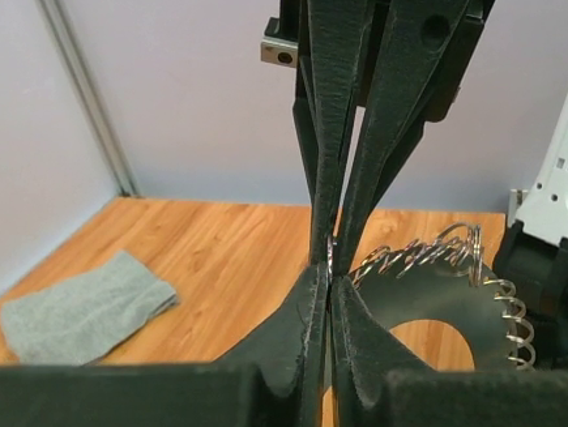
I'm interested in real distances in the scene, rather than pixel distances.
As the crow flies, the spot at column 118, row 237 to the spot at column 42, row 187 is 15.2 cm.
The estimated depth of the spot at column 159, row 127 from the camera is 95.7 cm.
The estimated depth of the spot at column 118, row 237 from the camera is 88.7 cm.
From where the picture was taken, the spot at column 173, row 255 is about 80.6 cm away.
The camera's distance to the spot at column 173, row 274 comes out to 76.2 cm.
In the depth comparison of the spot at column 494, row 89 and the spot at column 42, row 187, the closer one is the spot at column 494, row 89.
